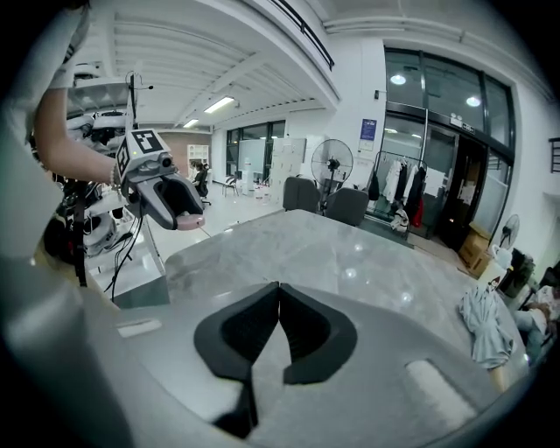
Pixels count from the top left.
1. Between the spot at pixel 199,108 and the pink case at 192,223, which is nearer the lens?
the pink case at 192,223
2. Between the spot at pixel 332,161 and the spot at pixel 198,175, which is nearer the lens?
the spot at pixel 332,161
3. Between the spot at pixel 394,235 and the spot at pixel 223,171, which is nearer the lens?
the spot at pixel 394,235
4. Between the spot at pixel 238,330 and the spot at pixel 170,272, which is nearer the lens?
the spot at pixel 238,330
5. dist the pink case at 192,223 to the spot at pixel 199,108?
roughly 447 cm
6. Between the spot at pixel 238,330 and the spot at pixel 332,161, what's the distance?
roughly 230 cm
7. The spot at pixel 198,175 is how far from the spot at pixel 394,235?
roughly 445 cm
